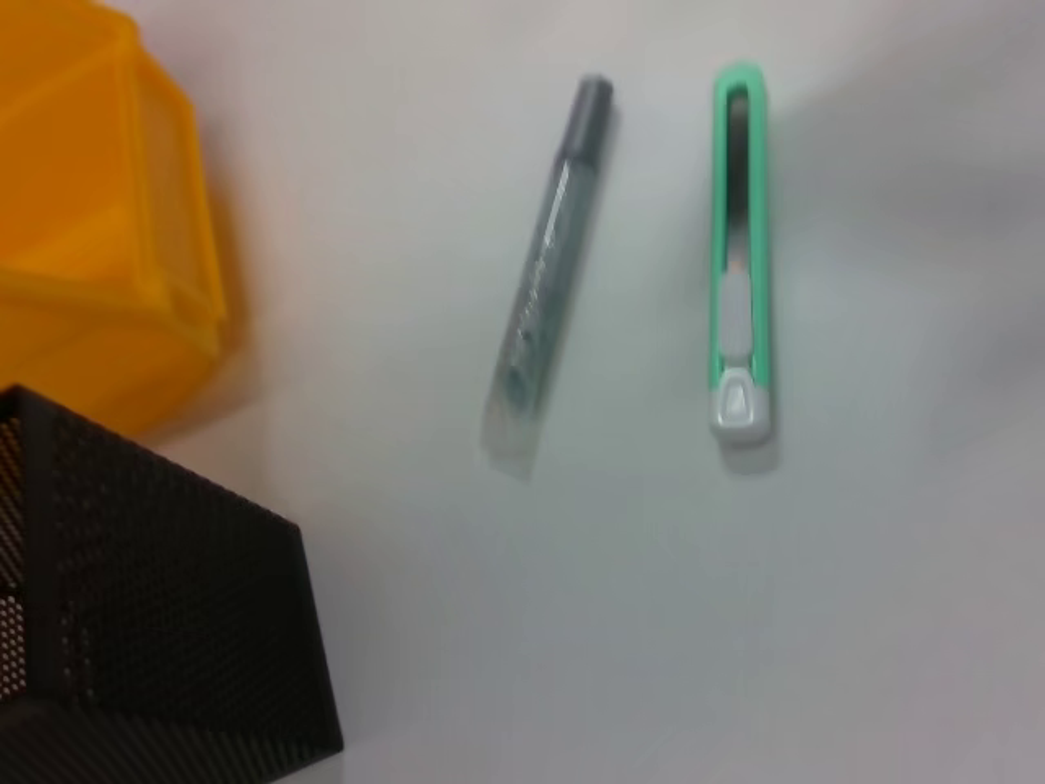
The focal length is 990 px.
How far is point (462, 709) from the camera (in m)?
0.281
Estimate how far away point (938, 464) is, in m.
0.264
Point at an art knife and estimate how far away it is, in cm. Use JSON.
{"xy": [738, 270], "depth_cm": 31.2}
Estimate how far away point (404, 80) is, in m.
0.430
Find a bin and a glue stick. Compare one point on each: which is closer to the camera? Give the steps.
Bin: at (97, 245), depth ≈ 43.5 cm
Glue stick: at (547, 280), depth ≈ 33.9 cm
Depths: 33.9 < 43.5
Closer: glue stick
